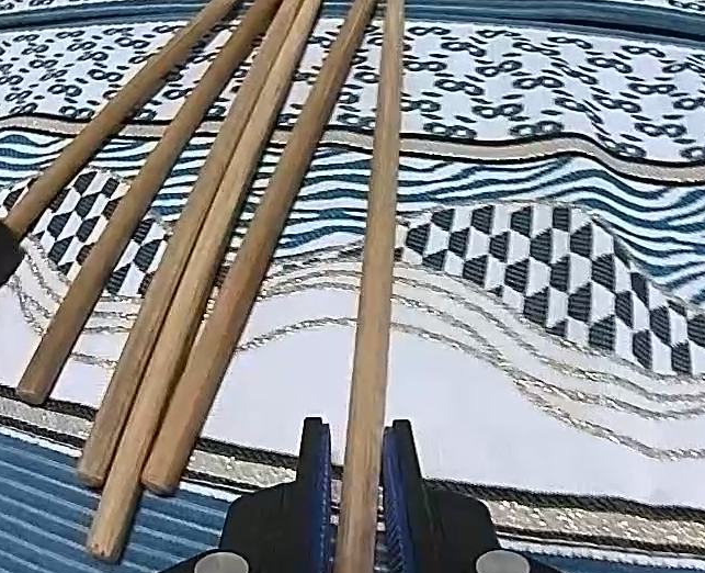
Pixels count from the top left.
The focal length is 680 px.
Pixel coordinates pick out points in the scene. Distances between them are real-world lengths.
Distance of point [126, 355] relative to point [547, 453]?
3.6 inches
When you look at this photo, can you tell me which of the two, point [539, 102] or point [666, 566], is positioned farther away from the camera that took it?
point [539, 102]
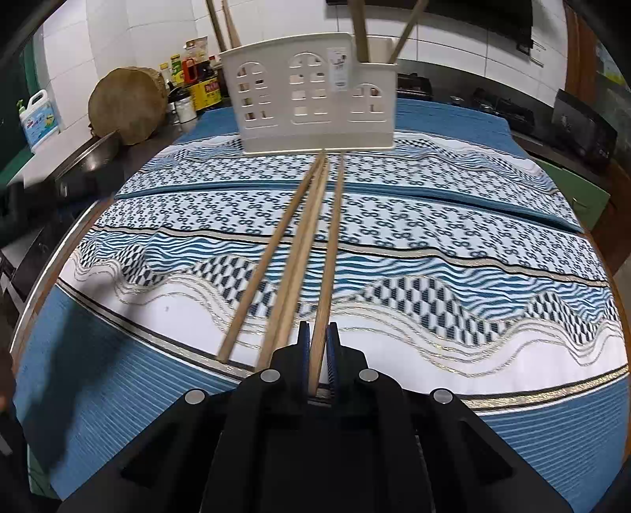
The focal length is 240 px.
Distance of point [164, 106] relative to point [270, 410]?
32.5 inches
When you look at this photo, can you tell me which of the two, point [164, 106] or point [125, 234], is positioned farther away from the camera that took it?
point [164, 106]
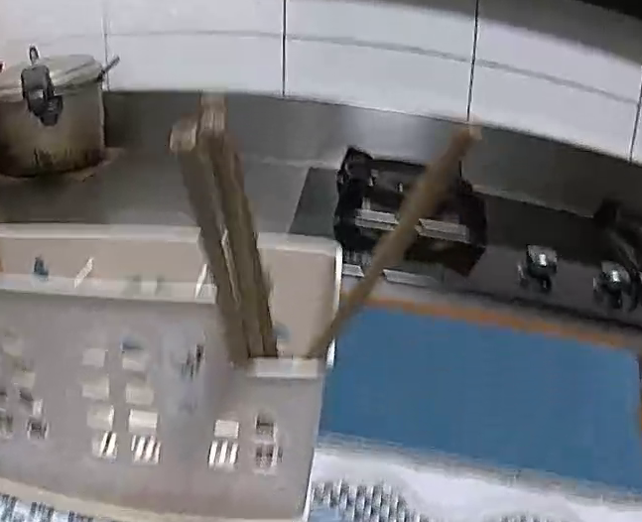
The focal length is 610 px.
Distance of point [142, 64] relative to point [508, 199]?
27.2 inches
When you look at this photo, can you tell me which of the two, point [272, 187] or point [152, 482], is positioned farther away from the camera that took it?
point [272, 187]
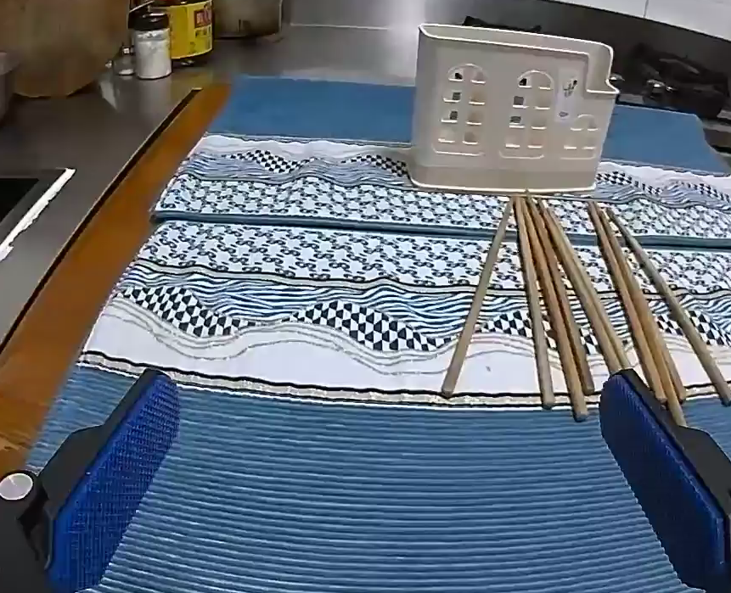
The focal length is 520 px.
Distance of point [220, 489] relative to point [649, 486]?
8.2 inches
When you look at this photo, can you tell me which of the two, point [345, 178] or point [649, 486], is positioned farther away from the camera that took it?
point [345, 178]
